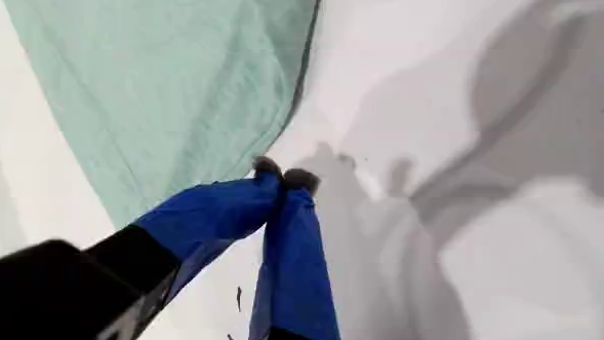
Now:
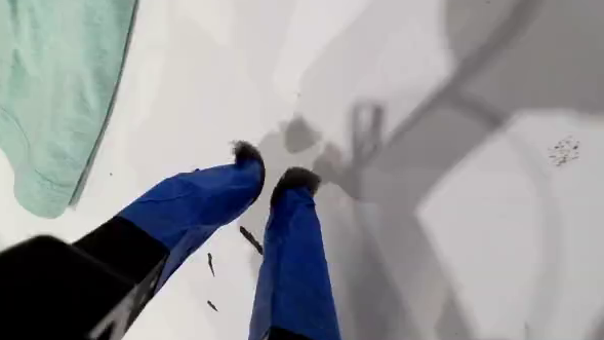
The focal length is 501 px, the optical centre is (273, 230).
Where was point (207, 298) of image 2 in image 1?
[228, 332]
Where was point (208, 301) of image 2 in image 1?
[228, 335]
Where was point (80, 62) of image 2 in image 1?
[145, 76]
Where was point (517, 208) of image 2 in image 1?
[566, 331]
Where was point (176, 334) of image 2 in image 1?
out of view
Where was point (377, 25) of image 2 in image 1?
[462, 123]
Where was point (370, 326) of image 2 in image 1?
out of view
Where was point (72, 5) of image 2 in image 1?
[150, 21]
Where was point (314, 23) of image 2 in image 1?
[397, 103]
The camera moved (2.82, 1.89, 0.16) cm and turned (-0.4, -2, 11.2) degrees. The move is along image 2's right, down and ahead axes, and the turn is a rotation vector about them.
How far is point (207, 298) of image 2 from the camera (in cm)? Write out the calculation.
Same point in image 1: (228, 332)
Lens distortion: small
With the camera's turn undone = (228, 332) rotated by (0.4, 2, -11.2) degrees = (266, 333)
Disparity in x = 266 - 207 = 59 px
Pixels from centre = 266 - 273 = -7 px
Depth = (focal length * move right - pixels from centre * move ahead) / disparity = (501 * 2.82 - (-7) * 0.16) / 59 = (1412.82 - (-1.12)) / 59 = 1413.94 / 59 = 24.0 cm
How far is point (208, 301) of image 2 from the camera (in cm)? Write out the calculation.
Same point in image 1: (228, 335)
Lens distortion: small
With the camera's turn undone = (228, 335) rotated by (0.4, 2, -11.2) degrees = (266, 336)
Disparity in x = 266 - 208 = 58 px
Pixels from centre = 266 - 273 = -7 px
Depth = (focal length * move right - pixels from centre * move ahead) / disparity = (501 * 2.82 - (-7) * 0.16) / 58 = (1412.82 - (-1.12)) / 58 = 1413.94 / 58 = 24.4 cm
